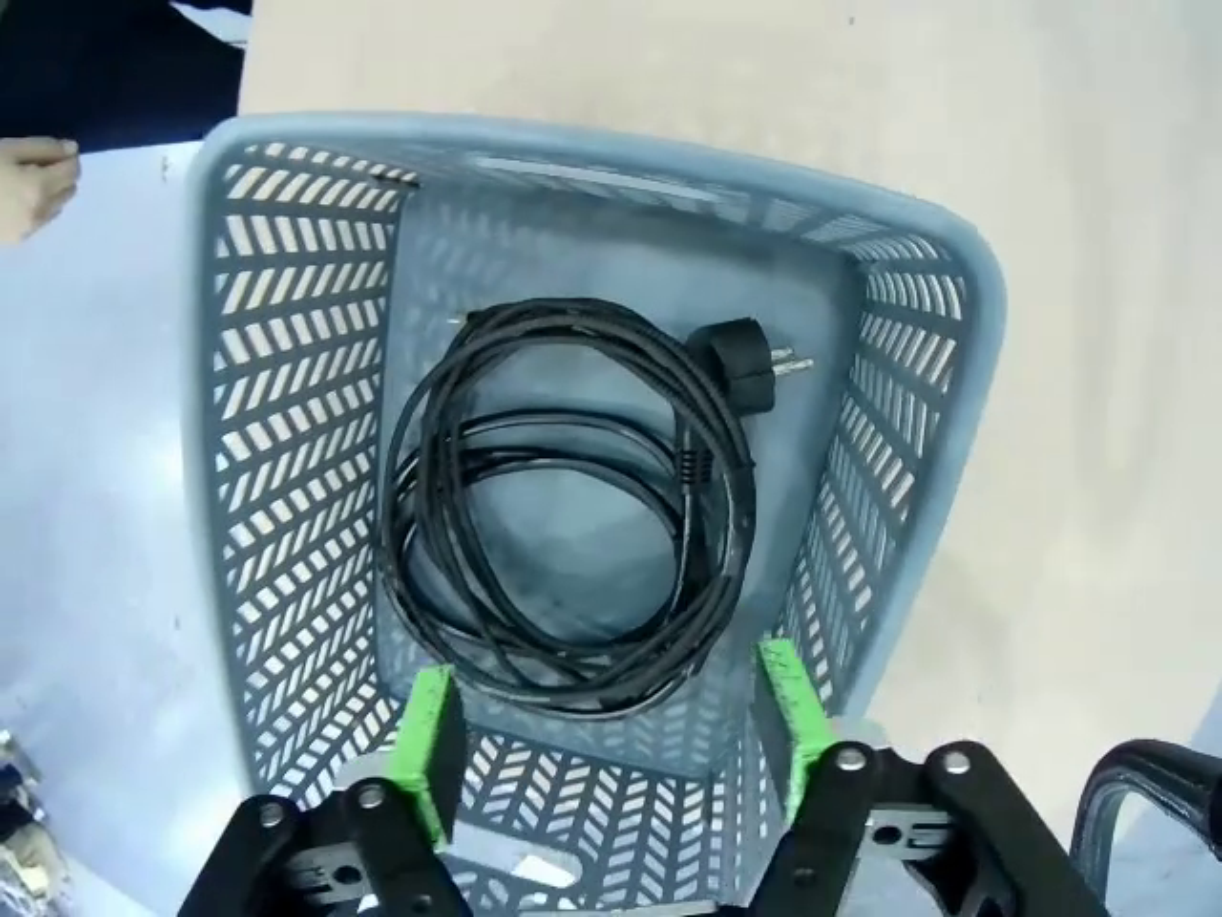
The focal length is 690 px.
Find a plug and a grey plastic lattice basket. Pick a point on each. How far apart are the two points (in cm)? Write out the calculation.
Plug: pixel (736, 354), depth ≈ 24.1 cm
Grey plastic lattice basket: pixel (350, 234), depth ≈ 24.8 cm
Difference in the image plane ≈ 15.5 cm
Depth difference = 24.8 - 24.1 = 0.7 cm
Distance = √(difference in the image plane² + depth difference²) = √(15.5² + 0.7²) = 15.5 cm
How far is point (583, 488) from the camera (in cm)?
30.7
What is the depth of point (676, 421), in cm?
26.8
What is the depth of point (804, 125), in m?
0.24
